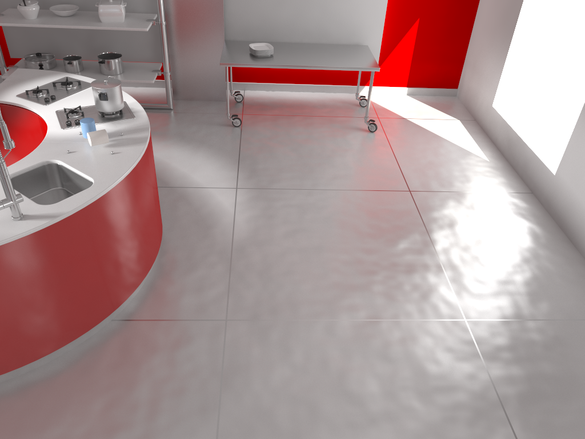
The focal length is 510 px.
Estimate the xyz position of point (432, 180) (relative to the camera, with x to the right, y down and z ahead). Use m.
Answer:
(1.26, -0.35, 4.57)

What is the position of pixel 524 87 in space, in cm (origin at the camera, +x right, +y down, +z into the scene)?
(237, -135, 518)

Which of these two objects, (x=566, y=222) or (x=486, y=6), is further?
(x=486, y=6)

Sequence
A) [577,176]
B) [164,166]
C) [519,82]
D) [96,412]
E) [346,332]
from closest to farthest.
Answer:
1. [96,412]
2. [346,332]
3. [577,176]
4. [164,166]
5. [519,82]

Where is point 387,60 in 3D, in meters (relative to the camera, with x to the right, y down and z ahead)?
(1.12, -1.87, 5.97)

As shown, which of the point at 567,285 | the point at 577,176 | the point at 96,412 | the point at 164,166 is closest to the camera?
the point at 96,412

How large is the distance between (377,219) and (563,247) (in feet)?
4.62

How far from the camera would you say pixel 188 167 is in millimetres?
4558

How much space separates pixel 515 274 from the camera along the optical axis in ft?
11.7

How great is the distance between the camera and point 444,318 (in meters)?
3.20

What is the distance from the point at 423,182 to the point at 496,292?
55.2 inches

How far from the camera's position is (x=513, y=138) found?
15.8ft

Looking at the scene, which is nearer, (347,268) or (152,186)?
(152,186)

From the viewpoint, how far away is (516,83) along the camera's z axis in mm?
5146

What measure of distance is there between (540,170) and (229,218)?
2.69 meters

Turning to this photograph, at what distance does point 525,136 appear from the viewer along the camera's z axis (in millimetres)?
4727

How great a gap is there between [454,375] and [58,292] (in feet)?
7.15

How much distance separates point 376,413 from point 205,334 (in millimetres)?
1075

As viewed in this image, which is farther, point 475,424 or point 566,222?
point 566,222

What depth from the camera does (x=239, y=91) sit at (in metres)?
5.70

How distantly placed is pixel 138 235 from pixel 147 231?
0.44ft

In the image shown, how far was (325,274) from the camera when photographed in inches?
137

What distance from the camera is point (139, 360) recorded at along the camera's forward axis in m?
2.82
